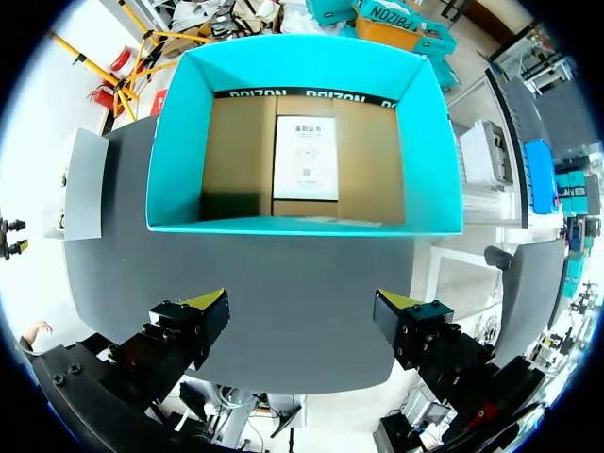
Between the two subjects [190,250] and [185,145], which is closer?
[185,145]

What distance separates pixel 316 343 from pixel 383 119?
47.5 cm

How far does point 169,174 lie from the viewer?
0.231 meters

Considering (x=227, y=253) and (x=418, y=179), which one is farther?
(x=227, y=253)

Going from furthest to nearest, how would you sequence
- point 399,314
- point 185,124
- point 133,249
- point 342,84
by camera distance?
point 133,249 → point 342,84 → point 185,124 → point 399,314

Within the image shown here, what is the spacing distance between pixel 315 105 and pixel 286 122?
6.9cm

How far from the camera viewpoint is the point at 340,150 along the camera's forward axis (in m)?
0.345

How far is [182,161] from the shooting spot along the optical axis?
0.864ft

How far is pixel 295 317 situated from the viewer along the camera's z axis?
0.353 meters

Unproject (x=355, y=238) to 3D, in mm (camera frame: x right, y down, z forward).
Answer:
(94, 26, 352)

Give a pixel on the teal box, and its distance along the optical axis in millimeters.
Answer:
[302, 66], 256 millimeters

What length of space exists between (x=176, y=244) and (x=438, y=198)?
0.478m

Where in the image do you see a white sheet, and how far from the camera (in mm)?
(304, 157), 347 mm

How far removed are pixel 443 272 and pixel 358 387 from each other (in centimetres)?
41.0

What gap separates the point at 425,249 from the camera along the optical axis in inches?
18.59

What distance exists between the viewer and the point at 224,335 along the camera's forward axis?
349 mm

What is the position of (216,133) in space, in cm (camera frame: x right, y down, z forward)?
(-17.2, -17.9, 33.9)

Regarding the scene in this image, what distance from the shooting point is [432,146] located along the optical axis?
243 mm

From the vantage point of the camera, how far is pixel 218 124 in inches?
13.33
